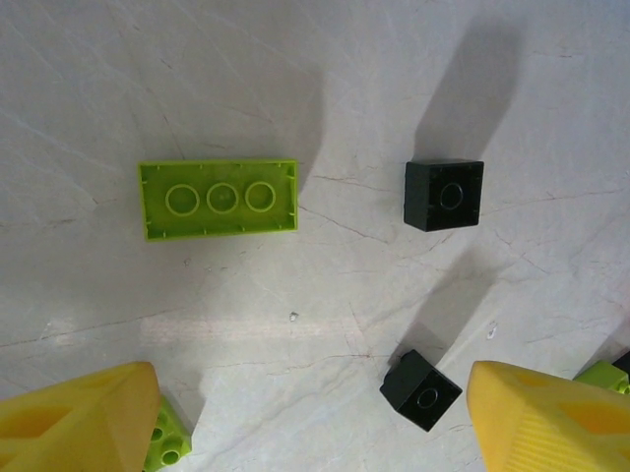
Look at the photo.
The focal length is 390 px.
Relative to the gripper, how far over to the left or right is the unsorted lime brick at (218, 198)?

3.9 cm left.

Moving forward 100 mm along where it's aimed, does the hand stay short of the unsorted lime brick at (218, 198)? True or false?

False.

